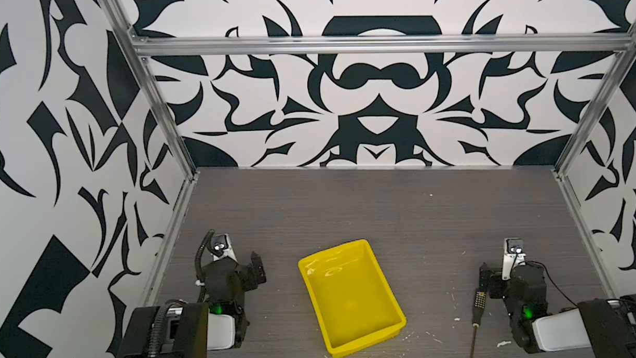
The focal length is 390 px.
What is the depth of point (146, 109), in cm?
106.4
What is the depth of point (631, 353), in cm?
47.6
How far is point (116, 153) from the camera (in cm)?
92.1
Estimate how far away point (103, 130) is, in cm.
87.5
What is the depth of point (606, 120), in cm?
106.9
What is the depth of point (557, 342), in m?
0.649
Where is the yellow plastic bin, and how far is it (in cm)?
(354, 305), 95.5 cm
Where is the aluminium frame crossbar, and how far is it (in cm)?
(133, 44), 93.5 cm
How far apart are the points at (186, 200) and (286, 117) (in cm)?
40.8
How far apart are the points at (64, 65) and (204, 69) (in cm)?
32.1
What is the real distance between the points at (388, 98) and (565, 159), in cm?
59.6
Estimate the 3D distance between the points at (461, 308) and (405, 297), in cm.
13.7
